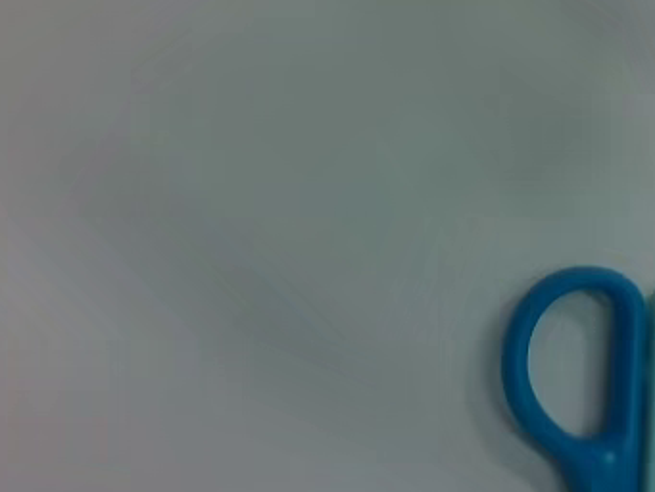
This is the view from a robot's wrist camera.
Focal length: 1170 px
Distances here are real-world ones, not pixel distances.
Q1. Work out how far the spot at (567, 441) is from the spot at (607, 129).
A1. 2.4 inches

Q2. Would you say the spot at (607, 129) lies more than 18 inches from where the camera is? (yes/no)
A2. no

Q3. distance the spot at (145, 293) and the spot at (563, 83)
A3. 3.5 inches

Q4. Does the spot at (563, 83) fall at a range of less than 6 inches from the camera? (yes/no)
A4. no

